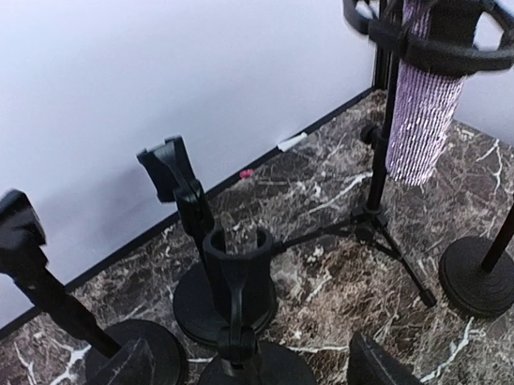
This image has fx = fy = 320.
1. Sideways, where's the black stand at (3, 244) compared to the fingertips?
left: 11.8cm
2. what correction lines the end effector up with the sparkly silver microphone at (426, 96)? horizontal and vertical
right: 9.4cm / up: 7.1cm
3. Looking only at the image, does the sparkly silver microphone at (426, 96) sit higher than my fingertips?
yes
